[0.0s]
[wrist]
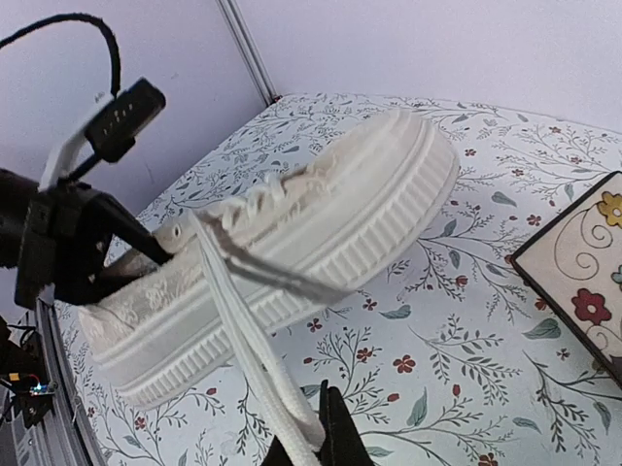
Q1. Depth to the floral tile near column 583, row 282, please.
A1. I'd estimate 0.217 metres.

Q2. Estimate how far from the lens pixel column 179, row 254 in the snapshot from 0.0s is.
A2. Close to 0.174 metres.

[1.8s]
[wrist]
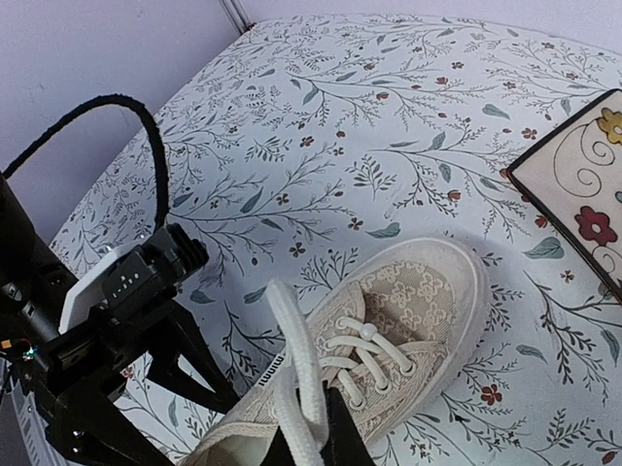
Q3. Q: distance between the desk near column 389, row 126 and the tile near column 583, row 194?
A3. approx 0.202 metres

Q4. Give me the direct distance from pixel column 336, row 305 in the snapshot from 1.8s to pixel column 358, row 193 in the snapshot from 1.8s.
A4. The distance is about 0.130 metres.

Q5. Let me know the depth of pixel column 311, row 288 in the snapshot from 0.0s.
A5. That's 0.157 metres.

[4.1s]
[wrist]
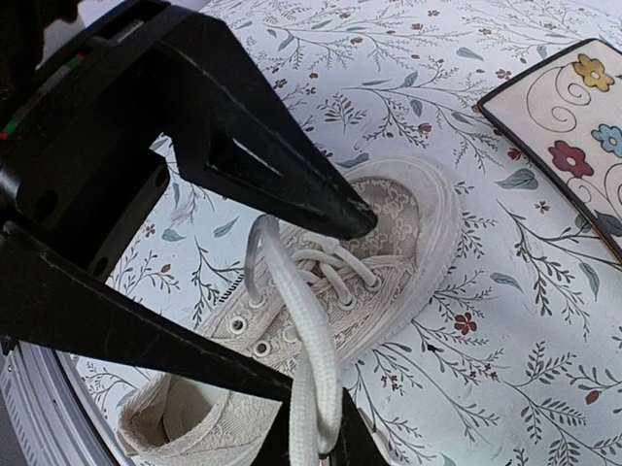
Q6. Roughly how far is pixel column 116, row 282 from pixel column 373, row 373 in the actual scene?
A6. ~0.260 metres

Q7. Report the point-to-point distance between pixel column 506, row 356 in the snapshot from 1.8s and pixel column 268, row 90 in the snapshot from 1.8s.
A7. Straight line: 0.439 metres.

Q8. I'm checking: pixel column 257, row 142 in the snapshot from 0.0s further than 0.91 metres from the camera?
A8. no

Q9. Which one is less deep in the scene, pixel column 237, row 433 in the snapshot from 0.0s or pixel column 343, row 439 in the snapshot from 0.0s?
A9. Pixel column 343, row 439 in the snapshot from 0.0s is the nearer one.

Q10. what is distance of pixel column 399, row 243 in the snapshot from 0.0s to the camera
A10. Maybe 0.157 metres.

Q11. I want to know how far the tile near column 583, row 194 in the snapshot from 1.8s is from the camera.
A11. That's 0.204 metres.

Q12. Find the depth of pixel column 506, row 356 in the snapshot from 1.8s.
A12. Pixel column 506, row 356 in the snapshot from 1.8s sits about 0.182 metres away.

